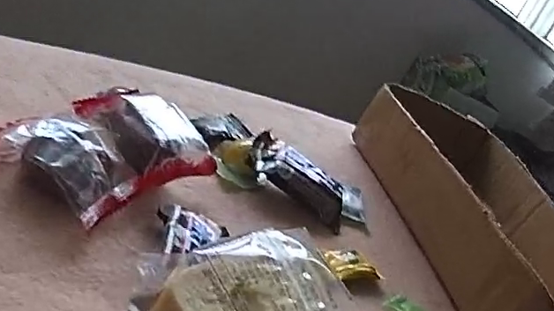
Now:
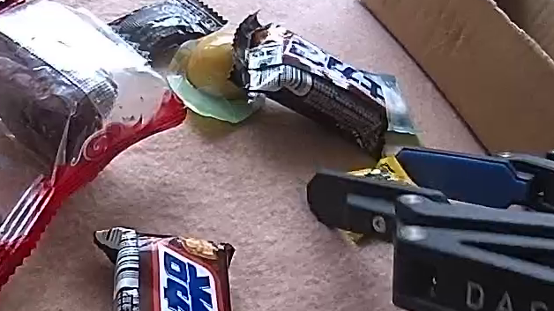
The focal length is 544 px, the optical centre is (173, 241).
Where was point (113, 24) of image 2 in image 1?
[187, 118]
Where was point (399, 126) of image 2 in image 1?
[351, 214]
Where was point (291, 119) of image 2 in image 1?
[279, 195]
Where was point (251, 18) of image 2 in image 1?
[266, 132]
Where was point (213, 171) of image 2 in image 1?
[226, 206]
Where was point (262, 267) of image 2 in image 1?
hidden
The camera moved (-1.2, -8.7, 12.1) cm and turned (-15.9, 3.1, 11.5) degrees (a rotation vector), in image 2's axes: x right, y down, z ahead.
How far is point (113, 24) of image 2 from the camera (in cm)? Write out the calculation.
In image 1: (187, 118)
Lens distortion: too large to triangulate
Depth ~ 21.0 cm
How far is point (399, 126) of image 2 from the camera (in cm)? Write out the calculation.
In image 1: (351, 214)
Lens distortion: too large to triangulate
Depth ~ 22.9 cm
